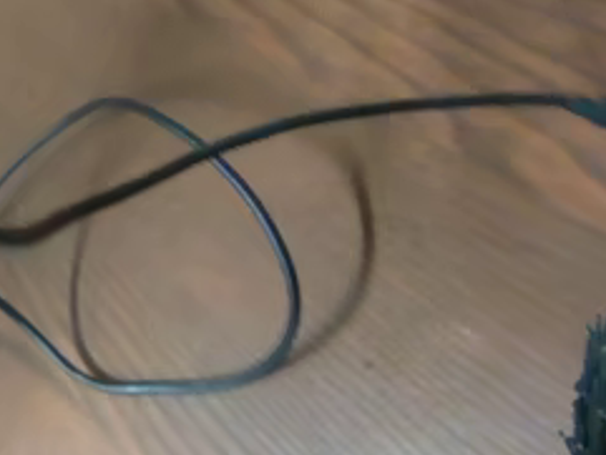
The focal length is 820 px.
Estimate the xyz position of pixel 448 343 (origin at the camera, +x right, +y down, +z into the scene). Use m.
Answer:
(0.048, 0.039, 0.300)

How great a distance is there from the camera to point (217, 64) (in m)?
0.392

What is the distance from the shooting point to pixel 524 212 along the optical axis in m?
0.303

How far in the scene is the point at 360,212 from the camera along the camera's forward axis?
0.331 metres

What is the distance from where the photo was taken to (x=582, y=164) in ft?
0.978

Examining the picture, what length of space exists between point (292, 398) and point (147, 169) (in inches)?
5.38

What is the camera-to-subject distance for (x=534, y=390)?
11.15 inches

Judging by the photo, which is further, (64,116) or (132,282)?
(64,116)

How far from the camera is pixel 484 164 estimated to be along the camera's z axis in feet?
1.032

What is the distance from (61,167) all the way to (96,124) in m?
0.030

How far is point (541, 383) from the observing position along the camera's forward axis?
0.283m

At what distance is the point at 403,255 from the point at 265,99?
10.2cm

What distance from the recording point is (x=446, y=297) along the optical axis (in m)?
0.305

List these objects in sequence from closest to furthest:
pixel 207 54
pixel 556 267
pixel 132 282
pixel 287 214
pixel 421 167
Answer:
pixel 556 267, pixel 421 167, pixel 287 214, pixel 132 282, pixel 207 54

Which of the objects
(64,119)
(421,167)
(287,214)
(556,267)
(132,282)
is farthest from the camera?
(64,119)

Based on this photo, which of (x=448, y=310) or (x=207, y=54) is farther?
(x=207, y=54)

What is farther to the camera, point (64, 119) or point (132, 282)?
point (64, 119)

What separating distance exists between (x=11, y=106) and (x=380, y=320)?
26.9 centimetres

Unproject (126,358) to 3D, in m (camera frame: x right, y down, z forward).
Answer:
(-0.078, 0.058, 0.361)

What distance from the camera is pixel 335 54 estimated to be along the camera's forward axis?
14.22 inches

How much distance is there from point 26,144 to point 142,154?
89mm

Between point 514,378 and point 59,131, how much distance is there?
0.870 ft

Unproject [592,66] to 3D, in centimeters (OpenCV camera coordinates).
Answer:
(10.0, -5.8, 30.7)
